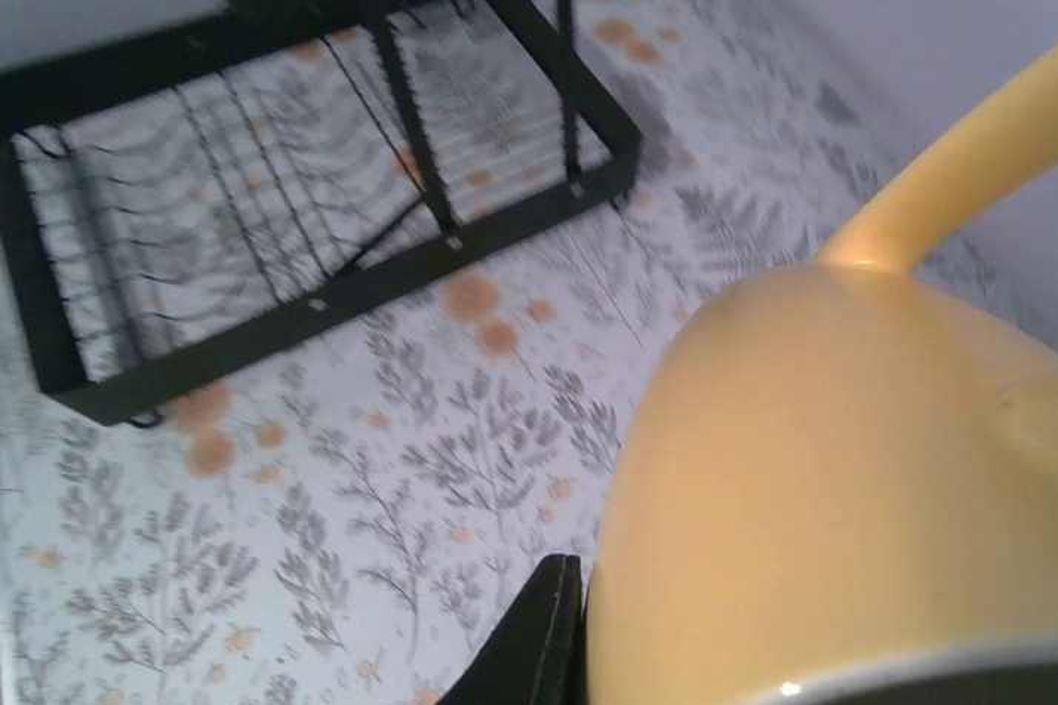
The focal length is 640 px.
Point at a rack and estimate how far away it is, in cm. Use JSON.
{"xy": [252, 169], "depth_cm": 51.2}
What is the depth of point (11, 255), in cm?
40.1
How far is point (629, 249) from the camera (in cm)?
49.9
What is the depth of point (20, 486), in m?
0.398
